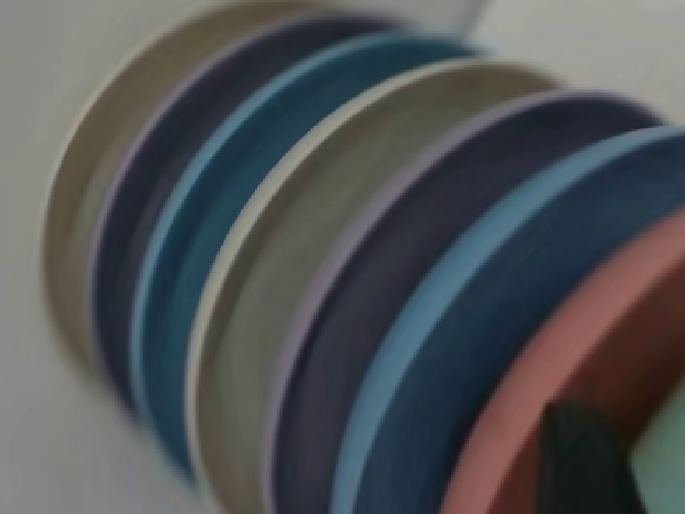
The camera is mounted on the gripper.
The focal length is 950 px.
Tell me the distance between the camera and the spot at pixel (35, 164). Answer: about 0.403 m
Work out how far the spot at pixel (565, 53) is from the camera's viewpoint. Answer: about 0.468 m
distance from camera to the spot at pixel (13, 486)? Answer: about 0.430 m
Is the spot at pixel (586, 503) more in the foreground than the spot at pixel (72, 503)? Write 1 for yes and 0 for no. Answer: 1
